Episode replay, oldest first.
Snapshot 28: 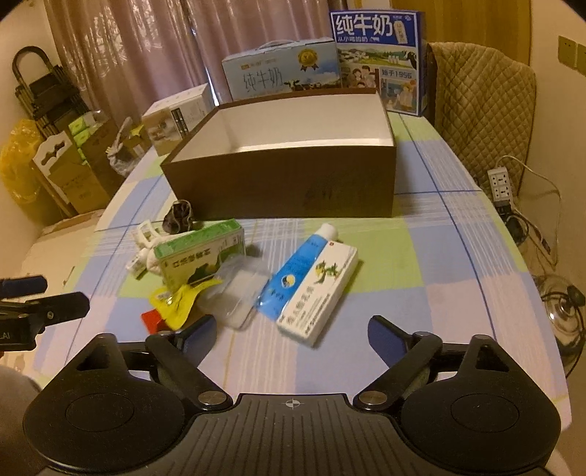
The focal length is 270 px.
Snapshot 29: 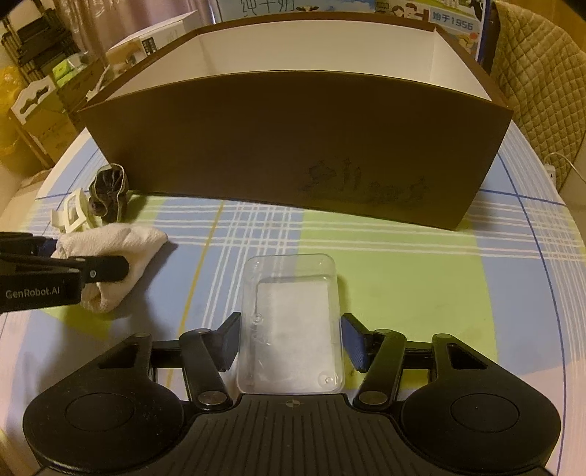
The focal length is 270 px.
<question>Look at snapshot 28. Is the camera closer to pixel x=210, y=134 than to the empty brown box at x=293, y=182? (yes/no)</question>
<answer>no</answer>
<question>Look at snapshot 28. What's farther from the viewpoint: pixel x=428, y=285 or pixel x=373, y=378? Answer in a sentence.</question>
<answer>From the camera's viewpoint, the farther of pixel x=428, y=285 and pixel x=373, y=378 is pixel x=428, y=285.</answer>
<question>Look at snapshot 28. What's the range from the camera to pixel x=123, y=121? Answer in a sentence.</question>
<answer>The estimated depth of pixel x=123, y=121 from the camera is 1477 mm.</answer>
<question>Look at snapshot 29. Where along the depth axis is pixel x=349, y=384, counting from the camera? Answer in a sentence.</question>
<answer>Relative to the camera, pixel x=349, y=384 sits at a depth of 136 mm.</answer>
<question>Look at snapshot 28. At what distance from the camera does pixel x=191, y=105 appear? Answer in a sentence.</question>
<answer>The camera is separated from pixel x=191, y=105 by 587 mm.</answer>
